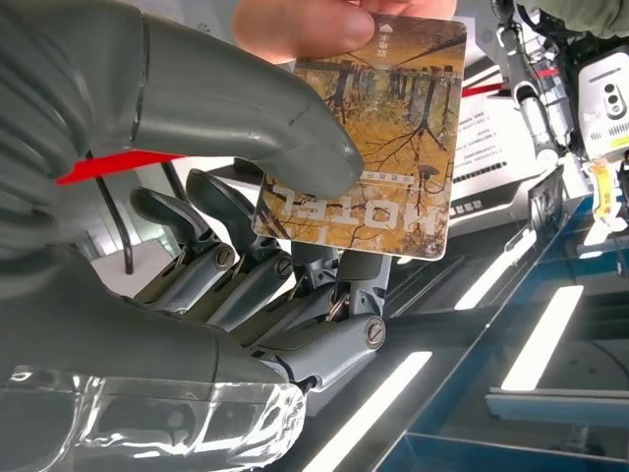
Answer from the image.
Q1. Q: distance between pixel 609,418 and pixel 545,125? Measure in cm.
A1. The distance is about 143.4 cm.

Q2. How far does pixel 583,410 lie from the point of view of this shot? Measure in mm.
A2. 1969 mm or so.

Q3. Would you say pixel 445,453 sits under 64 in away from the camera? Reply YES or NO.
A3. NO

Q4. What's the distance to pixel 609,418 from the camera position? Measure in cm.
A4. 189.2 cm from the camera.

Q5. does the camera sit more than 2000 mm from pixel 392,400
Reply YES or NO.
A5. YES

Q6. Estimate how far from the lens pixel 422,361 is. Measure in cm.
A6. 324.2 cm.

